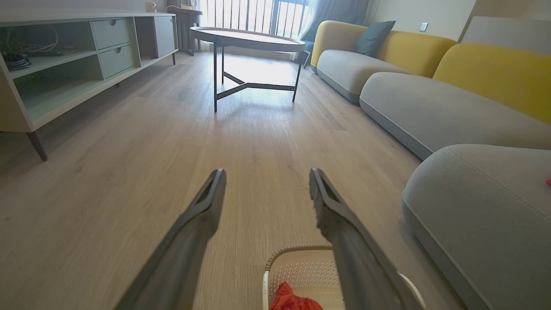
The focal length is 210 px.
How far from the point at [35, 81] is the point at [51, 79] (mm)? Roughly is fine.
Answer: I'd say 66 millimeters.
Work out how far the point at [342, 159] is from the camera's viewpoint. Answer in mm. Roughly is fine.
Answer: Close to 1106 millimeters.
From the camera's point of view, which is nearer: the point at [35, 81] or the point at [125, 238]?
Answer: The closer one is the point at [125, 238].
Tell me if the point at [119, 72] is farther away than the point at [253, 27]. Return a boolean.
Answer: false
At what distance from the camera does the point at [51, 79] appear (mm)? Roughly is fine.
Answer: The point at [51, 79] sits about 1084 millimeters away.
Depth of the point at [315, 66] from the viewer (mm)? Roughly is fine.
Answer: I'd estimate 2850 millimeters.
